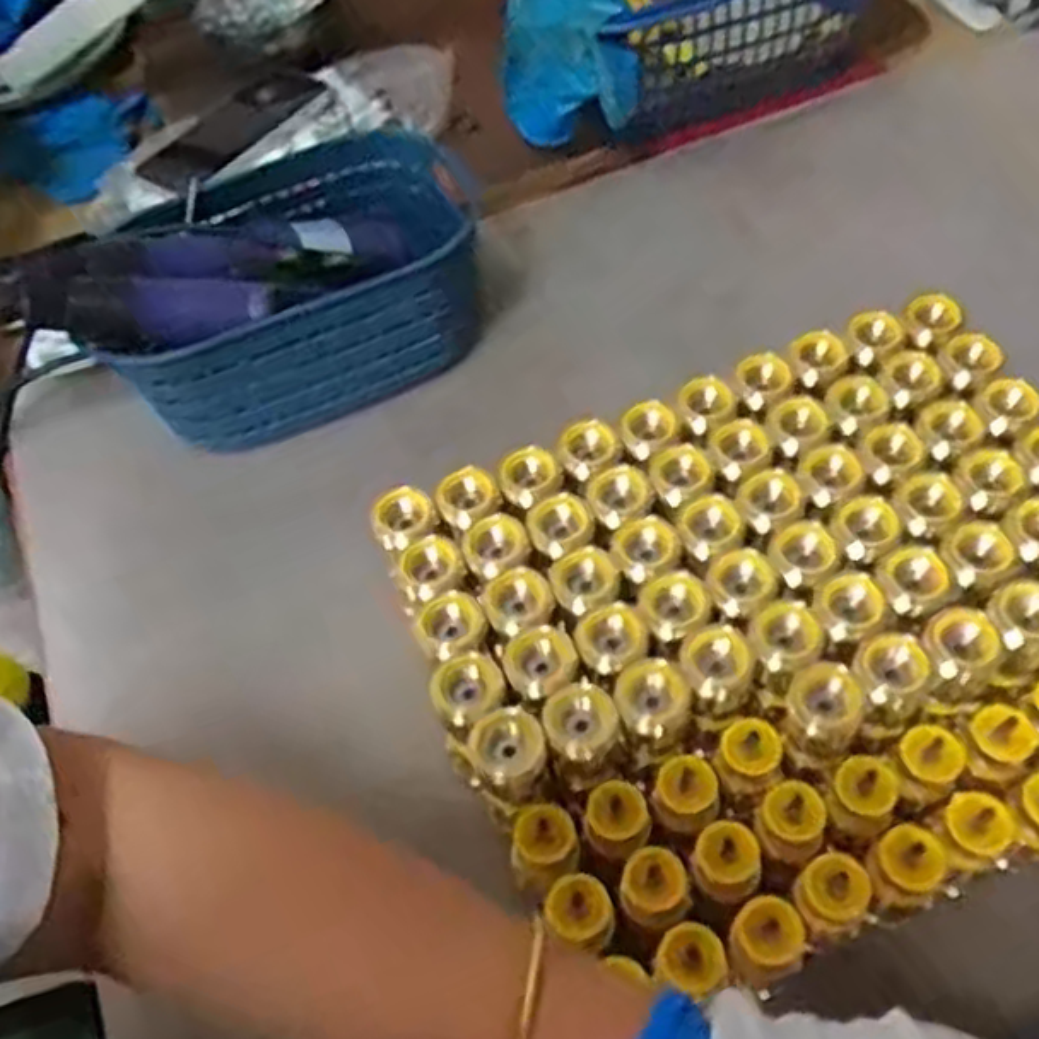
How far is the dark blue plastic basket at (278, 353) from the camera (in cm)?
63.4
